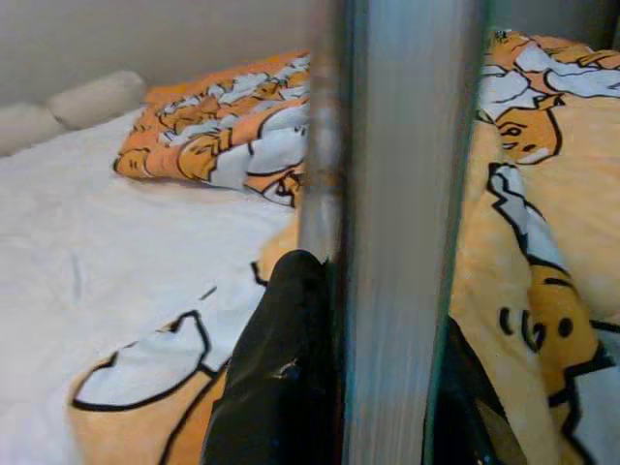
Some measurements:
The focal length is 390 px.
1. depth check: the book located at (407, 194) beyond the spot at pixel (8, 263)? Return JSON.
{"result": false}
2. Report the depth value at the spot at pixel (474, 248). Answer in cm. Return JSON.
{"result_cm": 30.4}
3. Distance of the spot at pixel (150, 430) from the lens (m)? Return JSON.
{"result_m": 0.281}
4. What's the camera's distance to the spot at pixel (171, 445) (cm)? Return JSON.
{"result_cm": 26.9}
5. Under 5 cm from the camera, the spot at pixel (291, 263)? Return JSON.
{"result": false}
